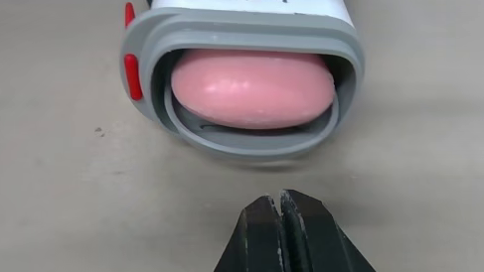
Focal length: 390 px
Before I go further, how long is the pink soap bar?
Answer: 49mm
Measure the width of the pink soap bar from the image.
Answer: 23mm
